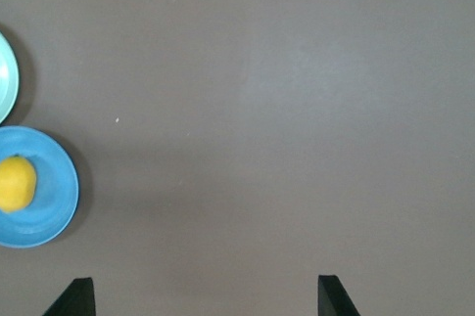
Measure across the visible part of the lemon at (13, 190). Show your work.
Real size ~ 8.4 cm
Edges: (13, 157), (13, 211)
Size in pixels = 211 - 157 = 54 px
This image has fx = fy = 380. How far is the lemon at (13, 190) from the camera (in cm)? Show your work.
Depth = focal length * real size / size in pixels = 380 * 8.4 / 54 = 59.1 cm
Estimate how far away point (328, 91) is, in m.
0.608
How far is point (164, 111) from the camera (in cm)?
61.3
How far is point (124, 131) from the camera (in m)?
0.617
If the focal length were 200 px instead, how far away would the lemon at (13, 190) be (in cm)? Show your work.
Depth = focal length * real size / size in pixels = 200 * 8.4 / 54 = 31.1 cm
